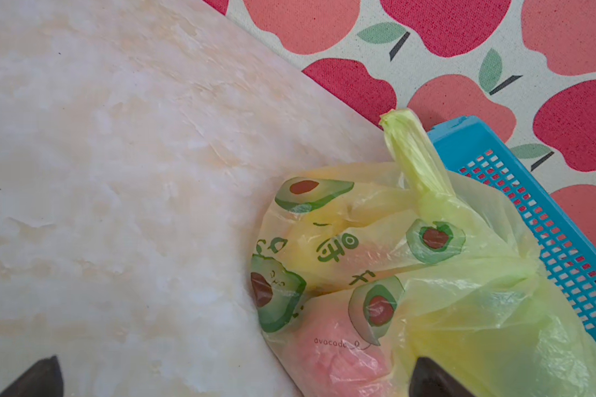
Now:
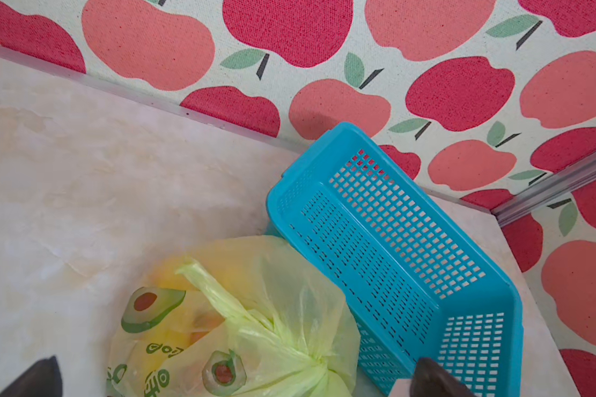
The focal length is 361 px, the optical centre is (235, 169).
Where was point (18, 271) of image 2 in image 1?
[169, 132]
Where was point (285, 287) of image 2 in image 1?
[476, 196]
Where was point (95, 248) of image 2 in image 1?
[235, 144]
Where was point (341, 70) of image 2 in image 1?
[477, 68]
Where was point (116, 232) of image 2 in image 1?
[253, 140]
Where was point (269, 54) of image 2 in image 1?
[409, 33]
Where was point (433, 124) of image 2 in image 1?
[555, 155]
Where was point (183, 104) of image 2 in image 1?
[305, 71]
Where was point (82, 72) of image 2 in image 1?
[222, 13]
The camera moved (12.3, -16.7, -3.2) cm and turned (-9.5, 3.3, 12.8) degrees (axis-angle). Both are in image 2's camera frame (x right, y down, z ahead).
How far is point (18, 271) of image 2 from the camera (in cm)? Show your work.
Same point in image 1: (169, 132)
Lens distortion: small, but non-square pixels can throw off triangulation
Depth ~ 36.0 cm
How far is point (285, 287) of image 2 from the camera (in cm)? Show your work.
Same point in image 1: (476, 196)
Lens distortion: small, but non-square pixels can throw off triangulation
Depth ~ 32.2 cm
